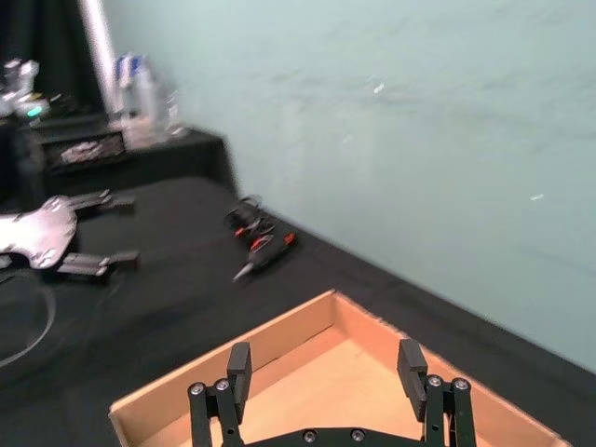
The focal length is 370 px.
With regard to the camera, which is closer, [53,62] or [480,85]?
[480,85]

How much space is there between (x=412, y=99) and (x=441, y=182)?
162mm

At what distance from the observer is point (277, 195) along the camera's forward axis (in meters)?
1.140

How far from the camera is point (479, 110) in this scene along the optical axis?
57.9 cm

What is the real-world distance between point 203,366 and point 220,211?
387 mm

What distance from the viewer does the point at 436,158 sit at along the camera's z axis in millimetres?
665

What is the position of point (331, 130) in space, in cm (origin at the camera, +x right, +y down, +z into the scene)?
(8.0, -22.1, 86.6)

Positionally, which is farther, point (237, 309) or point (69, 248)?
point (237, 309)

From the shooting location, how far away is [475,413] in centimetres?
25.6

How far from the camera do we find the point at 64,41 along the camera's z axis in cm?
194.3

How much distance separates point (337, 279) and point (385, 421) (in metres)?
0.189

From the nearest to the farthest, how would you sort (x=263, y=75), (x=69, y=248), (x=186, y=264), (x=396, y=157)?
(x=69, y=248)
(x=186, y=264)
(x=396, y=157)
(x=263, y=75)

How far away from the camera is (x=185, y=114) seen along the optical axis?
60.69 inches

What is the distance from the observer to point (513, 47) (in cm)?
51.5

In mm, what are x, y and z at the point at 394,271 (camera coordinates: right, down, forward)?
(221, 107, 833)

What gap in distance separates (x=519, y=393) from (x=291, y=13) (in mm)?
866

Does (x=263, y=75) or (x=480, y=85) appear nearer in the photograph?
(x=480, y=85)

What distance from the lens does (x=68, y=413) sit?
284 millimetres

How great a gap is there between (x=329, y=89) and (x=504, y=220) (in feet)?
1.523

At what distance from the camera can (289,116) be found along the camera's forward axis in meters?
0.979

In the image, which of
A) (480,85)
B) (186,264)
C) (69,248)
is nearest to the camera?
(69,248)

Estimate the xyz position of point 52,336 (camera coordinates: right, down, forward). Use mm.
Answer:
(-244, 112, 363)

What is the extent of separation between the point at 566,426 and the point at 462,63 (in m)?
0.515
